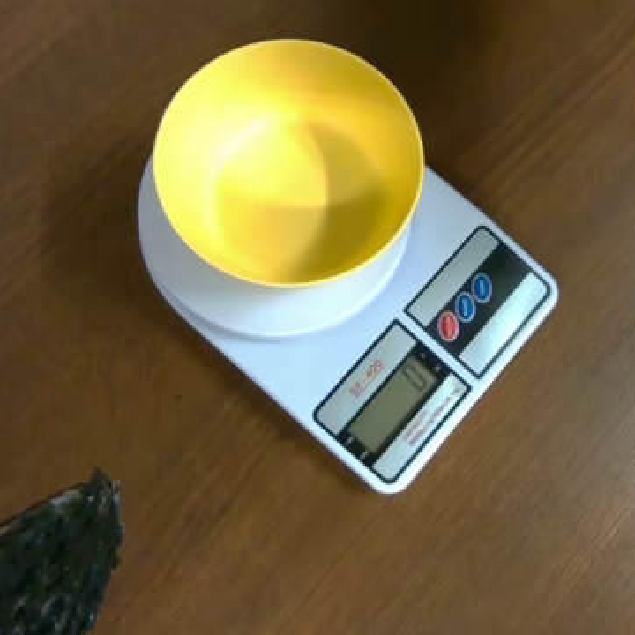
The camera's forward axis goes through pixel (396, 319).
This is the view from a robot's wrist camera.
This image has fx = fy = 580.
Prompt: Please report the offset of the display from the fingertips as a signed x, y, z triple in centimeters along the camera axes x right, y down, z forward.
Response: (1.0, 0.0, 21.1)

